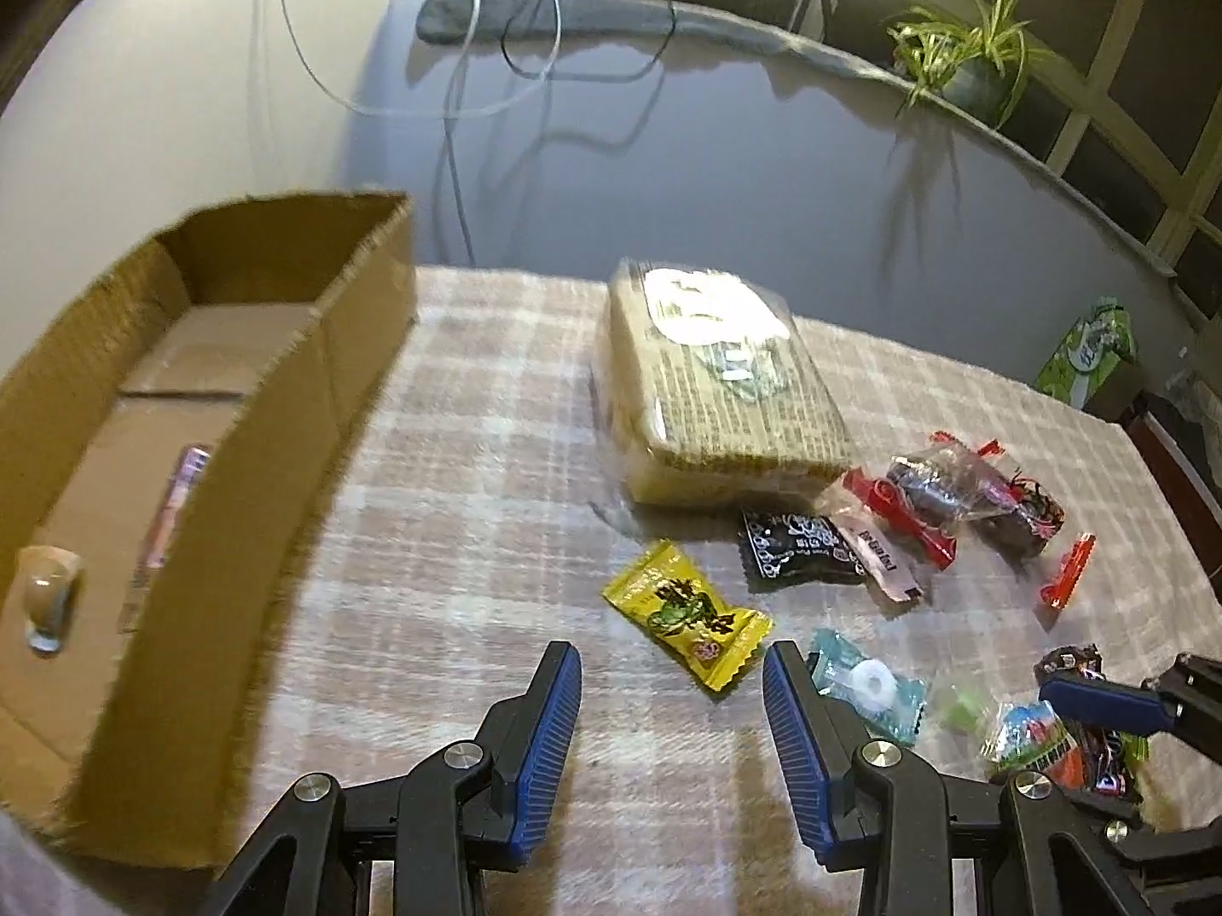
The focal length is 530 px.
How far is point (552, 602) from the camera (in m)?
0.155
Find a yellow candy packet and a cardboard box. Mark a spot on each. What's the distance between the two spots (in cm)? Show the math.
Yellow candy packet: pixel (661, 590), depth: about 16.1 cm
Cardboard box: pixel (244, 336), depth: about 18.3 cm
Difference across the image: about 23.6 cm
Depth difference = 18.3 - 16.1 = 2.2 cm
Distance = sqrt(difference across the image^2 + depth difference^2) = sqrt(23.6^2 + 2.2^2) = 23.7 cm
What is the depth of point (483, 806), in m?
0.069
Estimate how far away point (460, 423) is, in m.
0.188
